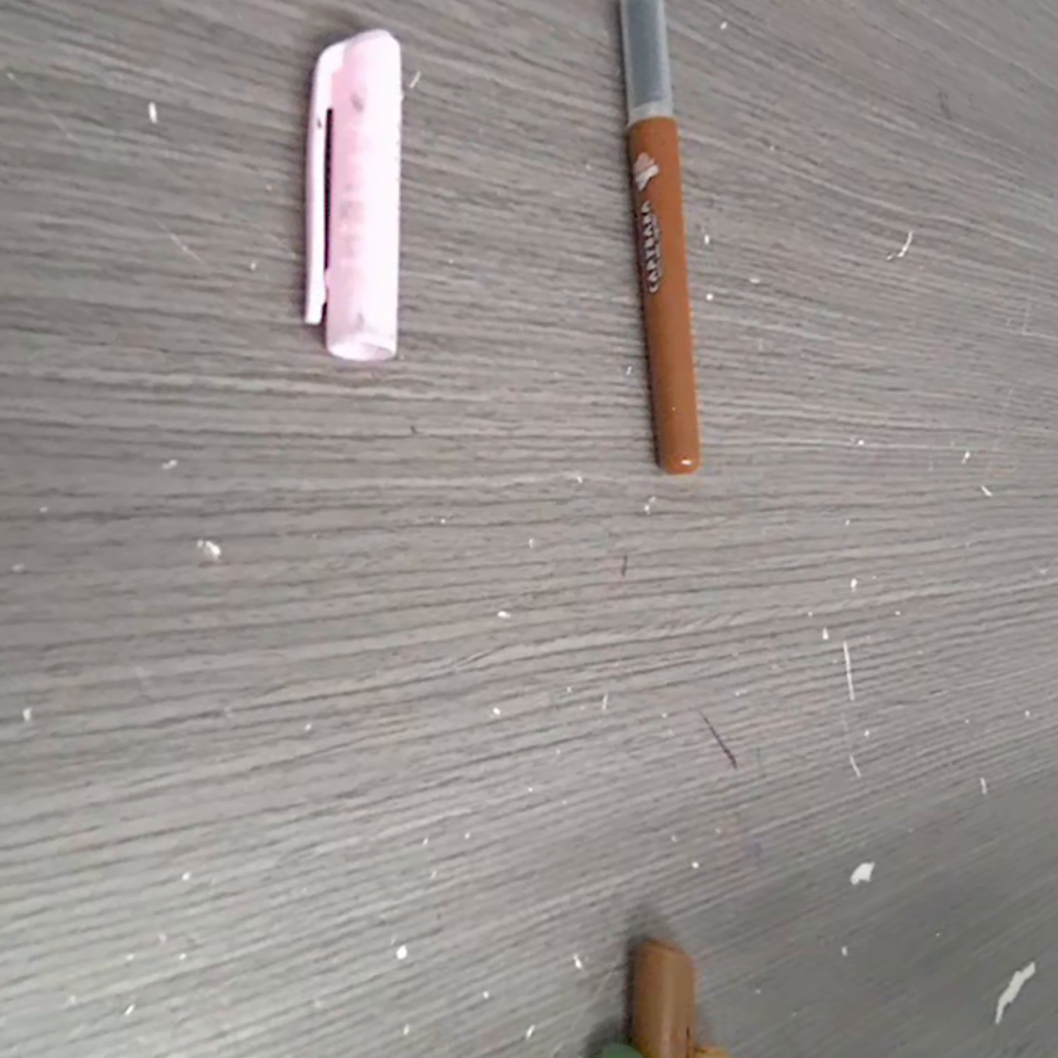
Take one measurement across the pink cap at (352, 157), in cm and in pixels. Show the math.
True span ≈ 5.8 cm
Opposite edges: (349, 360), (355, 36)
Span in the image = √((355 - 349)² + (360 - 36)²) = 324 px
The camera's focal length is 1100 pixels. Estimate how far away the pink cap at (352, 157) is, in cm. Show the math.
Depth = focal length × true span / span in the image = 1100 × 5.8 / 324 = 19.7 cm
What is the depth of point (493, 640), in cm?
23.7
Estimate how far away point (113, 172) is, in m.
0.185
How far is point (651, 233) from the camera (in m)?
0.266
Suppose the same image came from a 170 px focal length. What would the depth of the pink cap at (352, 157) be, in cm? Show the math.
Depth = focal length × true span / span in the image = 170 × 5.8 / 324 = 3.0 cm
